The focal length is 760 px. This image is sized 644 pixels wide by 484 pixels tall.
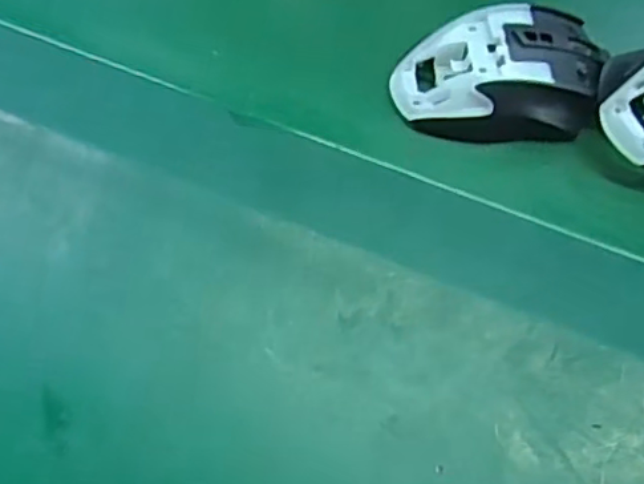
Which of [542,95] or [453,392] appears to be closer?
[453,392]

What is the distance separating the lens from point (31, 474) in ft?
1.079

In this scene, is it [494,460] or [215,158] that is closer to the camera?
[494,460]

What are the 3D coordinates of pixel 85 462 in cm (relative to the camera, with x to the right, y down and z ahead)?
(-10.3, 9.6, 33.1)

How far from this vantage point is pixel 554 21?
1.322 ft

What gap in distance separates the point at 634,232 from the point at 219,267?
0.691ft

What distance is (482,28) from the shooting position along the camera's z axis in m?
0.397

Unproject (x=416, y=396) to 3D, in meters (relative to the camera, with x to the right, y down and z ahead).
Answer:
(0.042, 0.070, 0.339)

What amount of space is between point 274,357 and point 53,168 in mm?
155

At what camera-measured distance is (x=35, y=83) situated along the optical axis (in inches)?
16.43

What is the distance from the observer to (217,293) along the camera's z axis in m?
0.360

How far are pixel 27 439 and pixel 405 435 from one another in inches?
6.58

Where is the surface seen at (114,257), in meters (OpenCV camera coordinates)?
(-0.101, 0.007, 0.371)

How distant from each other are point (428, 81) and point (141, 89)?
157 millimetres

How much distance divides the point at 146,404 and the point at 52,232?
0.103 m

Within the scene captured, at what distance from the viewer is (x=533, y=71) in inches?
15.03

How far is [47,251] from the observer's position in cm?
37.4

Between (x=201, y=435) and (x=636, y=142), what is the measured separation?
0.826ft

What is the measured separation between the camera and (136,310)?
1.176 feet

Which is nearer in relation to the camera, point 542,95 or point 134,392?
point 134,392

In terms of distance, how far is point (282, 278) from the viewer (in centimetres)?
36.1
